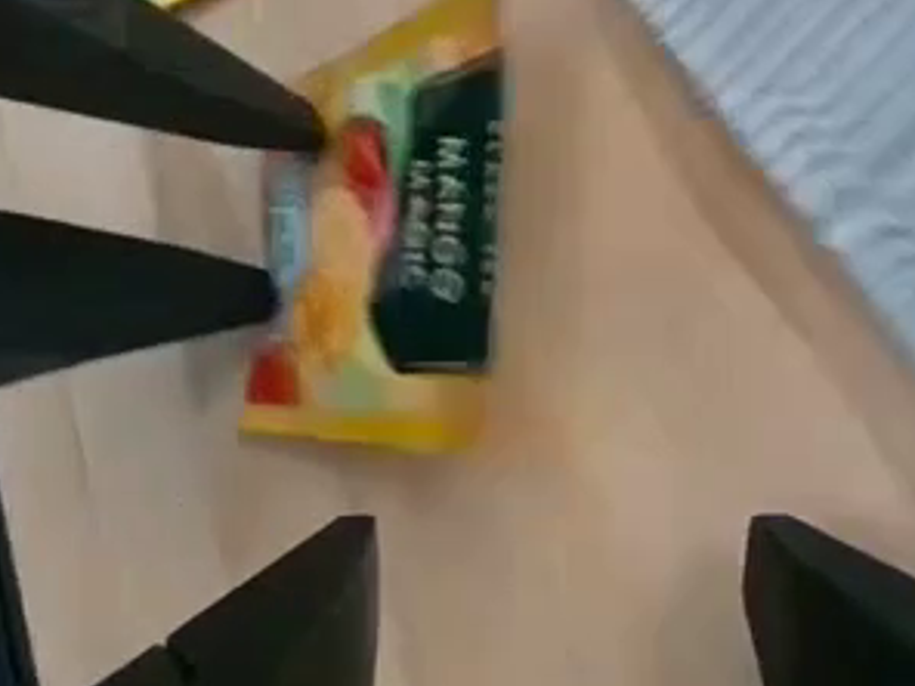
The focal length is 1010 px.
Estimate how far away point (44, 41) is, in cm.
13.8
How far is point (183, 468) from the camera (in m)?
0.219
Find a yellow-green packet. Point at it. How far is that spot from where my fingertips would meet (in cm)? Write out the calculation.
Where the fingertips would meet: at (582, 554), depth: about 10.9 cm
Yellow-green packet: at (375, 359), depth: about 16.4 cm
Ahead = object depth - fingertip depth = 16.4 - 10.9 = 5.5 cm
Right of the fingertips: about -2.8 cm
Down from the fingertips: about -2.2 cm
Distance = sqrt(ahead^2 + right^2 + down^2) = sqrt(5.5^2 + (-2.8)^2 + (-2.2)^2) = 6.6 cm
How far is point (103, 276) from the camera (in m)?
0.182
